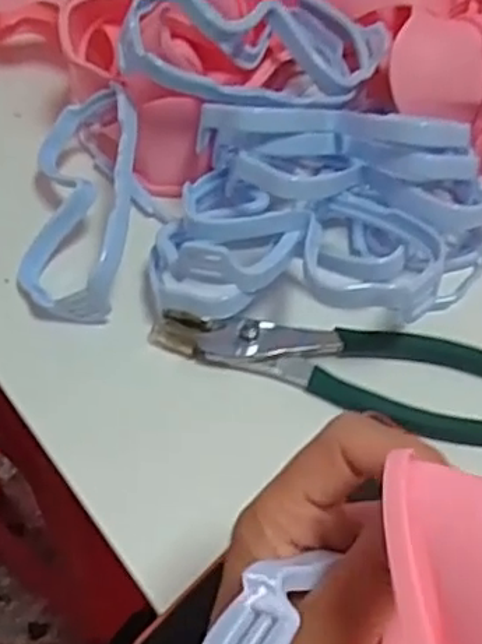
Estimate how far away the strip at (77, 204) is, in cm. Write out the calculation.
Opposite edges: (112, 86), (69, 321)
Real size: about 14.0 cm
Size in pixels = sqrt((112 - 69)^2 + (321 - 86)^2) = 239 px
Focal length: about 790 px
Depth = focal length * real size / size in pixels = 790 * 14.0 / 239 = 46.3 cm
